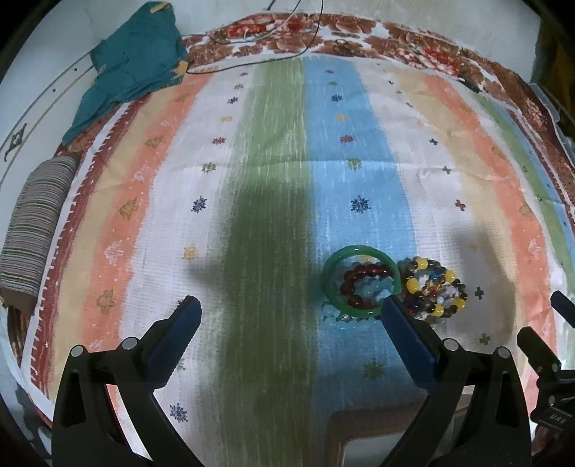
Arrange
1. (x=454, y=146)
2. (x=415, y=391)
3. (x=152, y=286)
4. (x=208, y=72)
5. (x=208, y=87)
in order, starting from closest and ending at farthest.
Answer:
(x=415, y=391)
(x=152, y=286)
(x=454, y=146)
(x=208, y=87)
(x=208, y=72)

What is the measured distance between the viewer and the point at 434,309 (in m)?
0.16

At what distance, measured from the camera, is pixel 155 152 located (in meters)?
0.30

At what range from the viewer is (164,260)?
0.715ft

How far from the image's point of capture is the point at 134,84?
399mm

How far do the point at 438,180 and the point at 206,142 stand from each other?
1.109 feet

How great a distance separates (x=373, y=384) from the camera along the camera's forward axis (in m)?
0.16

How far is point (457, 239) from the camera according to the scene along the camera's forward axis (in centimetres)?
21.0

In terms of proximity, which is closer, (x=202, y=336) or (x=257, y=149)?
(x=202, y=336)

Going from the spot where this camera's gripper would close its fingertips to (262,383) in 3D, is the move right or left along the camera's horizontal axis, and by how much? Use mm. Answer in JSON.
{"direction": "left", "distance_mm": 25}

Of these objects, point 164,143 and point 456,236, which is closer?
point 456,236

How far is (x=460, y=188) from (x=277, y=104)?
0.32 meters

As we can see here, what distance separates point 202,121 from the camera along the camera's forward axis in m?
0.32

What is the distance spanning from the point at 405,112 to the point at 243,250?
1.179ft

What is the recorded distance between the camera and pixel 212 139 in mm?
296

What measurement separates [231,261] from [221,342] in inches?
3.20

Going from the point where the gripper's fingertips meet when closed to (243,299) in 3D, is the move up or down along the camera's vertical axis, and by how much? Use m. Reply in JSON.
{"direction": "down", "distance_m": 0.024}

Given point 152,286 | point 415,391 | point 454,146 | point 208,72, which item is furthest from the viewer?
point 208,72

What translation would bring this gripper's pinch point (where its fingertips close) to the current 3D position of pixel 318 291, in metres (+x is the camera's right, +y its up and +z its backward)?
(0.026, -0.017, -0.071)

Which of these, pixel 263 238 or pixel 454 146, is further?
pixel 454 146

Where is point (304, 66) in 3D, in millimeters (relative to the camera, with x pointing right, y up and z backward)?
(30, 391, -394)

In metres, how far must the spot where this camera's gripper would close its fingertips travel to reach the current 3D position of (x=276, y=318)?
0.07

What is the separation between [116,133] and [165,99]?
5.62 inches

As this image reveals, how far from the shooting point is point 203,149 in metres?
0.29

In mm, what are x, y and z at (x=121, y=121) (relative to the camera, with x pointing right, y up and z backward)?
(-426, 288, -373)

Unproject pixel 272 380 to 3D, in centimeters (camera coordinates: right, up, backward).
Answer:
(-1.6, -12.6, -16.4)

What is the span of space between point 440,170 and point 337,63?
0.37 metres
